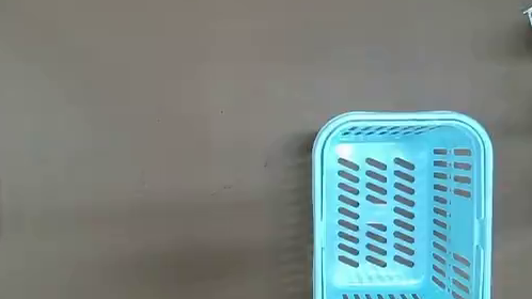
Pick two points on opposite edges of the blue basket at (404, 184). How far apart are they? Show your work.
True size: about 19.8 cm
Edges: (314, 232), (490, 232)
Apparent size = 490 - 314 = 176 px
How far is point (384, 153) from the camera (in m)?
0.609
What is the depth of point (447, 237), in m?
0.553
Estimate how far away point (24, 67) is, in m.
0.620
